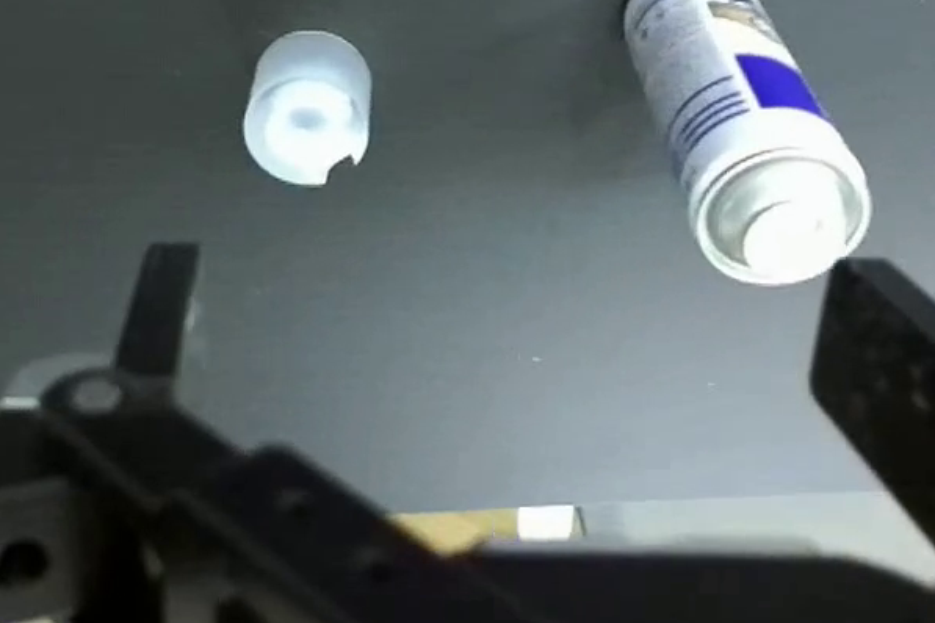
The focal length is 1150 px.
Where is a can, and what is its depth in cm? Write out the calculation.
Position in the image: (771, 174)
Opposite edges: (672, 163), (805, 81)
Span in the image = √((805 - 672)² + (163 - 81)²) = 156 px
Real span ≈ 5.9 cm
Distance = focal length × real span / span in the image = 1150 × 5.9 / 156 = 43.5 cm
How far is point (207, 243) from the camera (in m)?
0.651
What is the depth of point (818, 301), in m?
0.641
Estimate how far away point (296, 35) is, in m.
0.574
